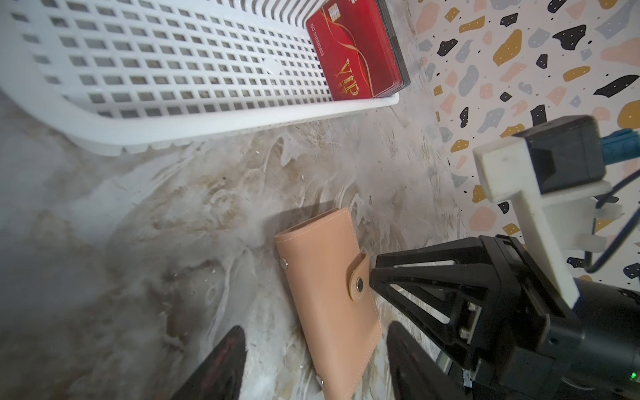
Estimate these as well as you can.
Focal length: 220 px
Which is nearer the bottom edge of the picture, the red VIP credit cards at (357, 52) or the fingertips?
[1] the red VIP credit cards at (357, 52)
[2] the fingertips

2

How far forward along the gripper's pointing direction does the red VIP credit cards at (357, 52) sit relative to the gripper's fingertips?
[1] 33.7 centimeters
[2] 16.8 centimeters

2

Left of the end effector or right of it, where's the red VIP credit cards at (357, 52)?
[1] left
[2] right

2

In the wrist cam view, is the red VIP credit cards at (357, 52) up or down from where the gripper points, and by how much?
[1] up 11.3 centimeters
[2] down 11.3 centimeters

1

